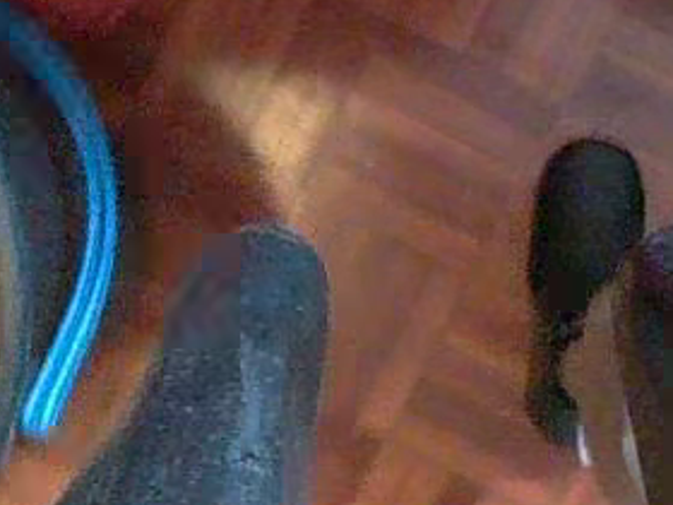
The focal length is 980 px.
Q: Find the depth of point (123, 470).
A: 65 millimeters
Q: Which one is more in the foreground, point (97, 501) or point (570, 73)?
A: point (97, 501)
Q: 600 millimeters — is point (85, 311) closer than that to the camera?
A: yes
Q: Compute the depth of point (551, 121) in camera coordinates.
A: 628 millimeters
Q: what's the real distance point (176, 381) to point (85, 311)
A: 377 millimeters
